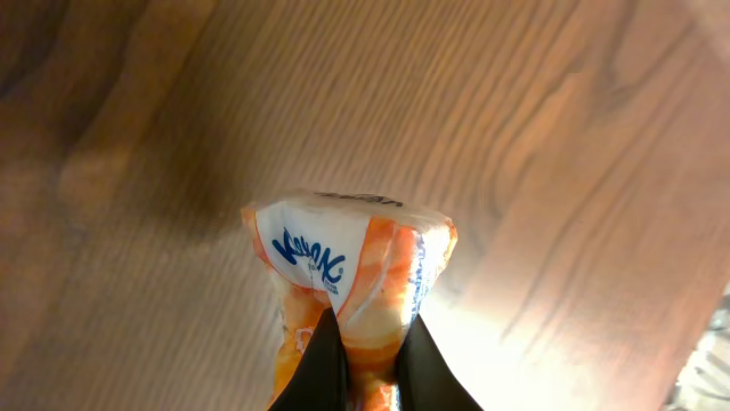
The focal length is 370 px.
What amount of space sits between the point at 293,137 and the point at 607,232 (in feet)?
0.721

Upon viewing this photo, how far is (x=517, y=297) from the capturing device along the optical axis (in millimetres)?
227

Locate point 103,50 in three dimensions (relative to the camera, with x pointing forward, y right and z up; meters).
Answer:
(0.132, -0.093, 0.055)

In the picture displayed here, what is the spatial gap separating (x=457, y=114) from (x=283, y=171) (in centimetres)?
9.3

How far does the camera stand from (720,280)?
0.313m

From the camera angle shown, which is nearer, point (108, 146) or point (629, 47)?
point (108, 146)

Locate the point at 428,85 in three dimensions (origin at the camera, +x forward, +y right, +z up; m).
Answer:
(0.181, 0.033, 0.058)

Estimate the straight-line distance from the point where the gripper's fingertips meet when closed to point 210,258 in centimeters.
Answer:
9.1

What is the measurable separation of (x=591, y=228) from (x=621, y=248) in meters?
0.037

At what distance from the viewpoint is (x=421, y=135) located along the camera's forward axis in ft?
0.604

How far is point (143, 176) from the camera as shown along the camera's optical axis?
0.471 feet

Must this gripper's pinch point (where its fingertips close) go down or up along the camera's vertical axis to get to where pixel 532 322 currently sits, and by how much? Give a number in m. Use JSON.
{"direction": "down", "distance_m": 0.041}

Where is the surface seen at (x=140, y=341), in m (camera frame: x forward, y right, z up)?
(0.154, -0.092, -0.058)

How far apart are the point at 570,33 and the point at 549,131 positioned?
56 millimetres

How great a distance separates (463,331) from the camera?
216mm

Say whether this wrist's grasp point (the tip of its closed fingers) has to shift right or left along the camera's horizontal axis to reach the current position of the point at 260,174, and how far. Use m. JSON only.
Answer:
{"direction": "left", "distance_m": 0.043}

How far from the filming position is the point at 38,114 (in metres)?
0.128

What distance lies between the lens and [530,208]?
21.9 centimetres

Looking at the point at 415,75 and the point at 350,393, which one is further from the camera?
the point at 415,75

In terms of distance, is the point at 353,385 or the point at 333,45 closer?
the point at 353,385

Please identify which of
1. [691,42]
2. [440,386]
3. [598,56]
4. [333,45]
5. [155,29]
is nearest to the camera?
[440,386]

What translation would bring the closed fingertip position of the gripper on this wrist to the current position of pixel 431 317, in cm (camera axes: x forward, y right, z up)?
(11.1, 3.9, -2.9)

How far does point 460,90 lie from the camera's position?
7.39 inches

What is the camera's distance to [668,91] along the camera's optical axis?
24.6 centimetres

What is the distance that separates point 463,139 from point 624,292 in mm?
185

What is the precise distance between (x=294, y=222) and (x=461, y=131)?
13.2 cm

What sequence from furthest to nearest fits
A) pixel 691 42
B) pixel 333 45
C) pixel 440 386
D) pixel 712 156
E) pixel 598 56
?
pixel 712 156 → pixel 691 42 → pixel 598 56 → pixel 333 45 → pixel 440 386
